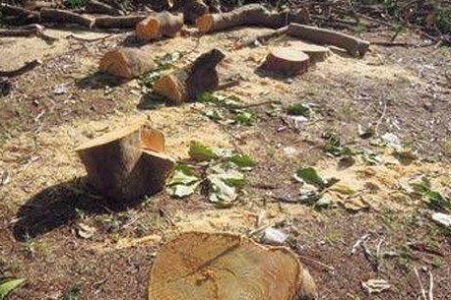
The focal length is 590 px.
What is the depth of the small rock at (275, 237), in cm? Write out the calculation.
Opposite edges: (261, 233), (287, 239)
Physical size ≈ 13.7 cm
Size in the image = √((287 - 261)² + (239 - 233)²) = 27 px
Depth = focal length × physical size / size in the image = 590 × 13.7 / 27 = 299.4 cm
